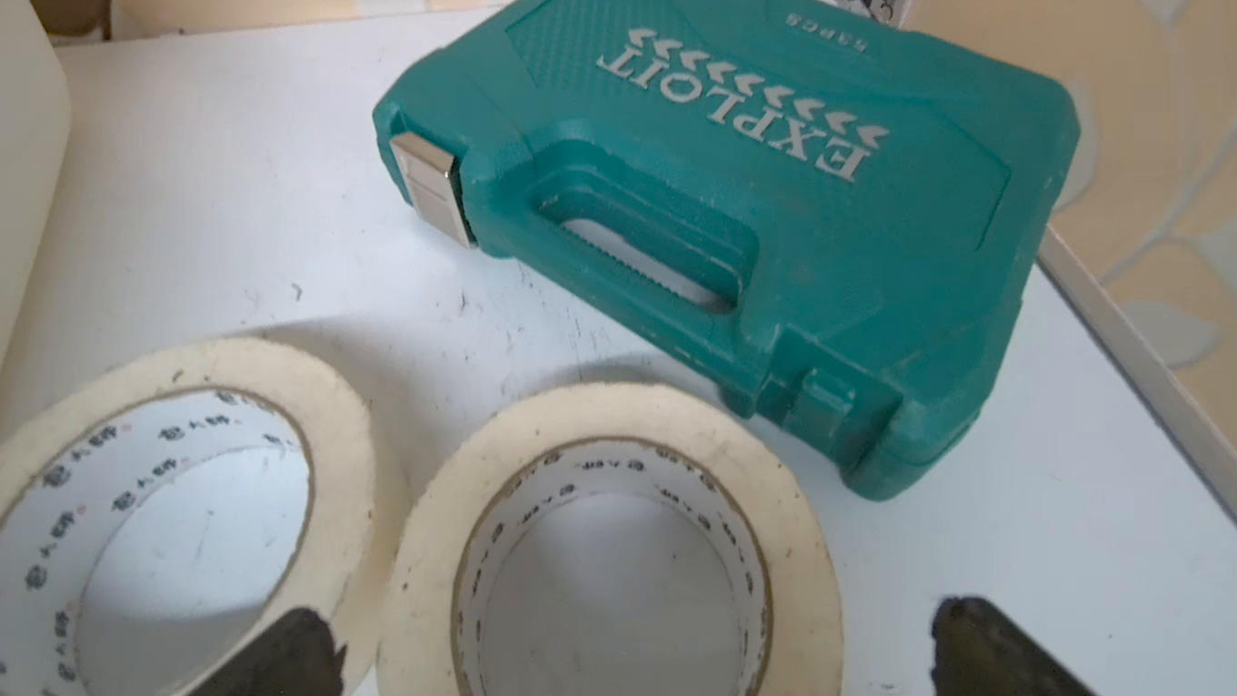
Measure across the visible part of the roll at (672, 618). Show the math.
True span ≈ 11.2 cm
Edges: (384, 618), (842, 618)
Span in pixels = 842 − 384 = 458 px
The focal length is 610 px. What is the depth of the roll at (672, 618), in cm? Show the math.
Distance = focal length × true span ÷ span in pixels = 610 × 11.2 ÷ 458 = 14.9 cm
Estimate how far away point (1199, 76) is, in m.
0.268
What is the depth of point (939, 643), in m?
0.096
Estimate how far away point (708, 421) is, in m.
0.182
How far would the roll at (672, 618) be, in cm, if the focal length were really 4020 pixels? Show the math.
Distance = focal length × true span ÷ span in pixels = 4020 × 11.2 ÷ 458 = 98.3 cm
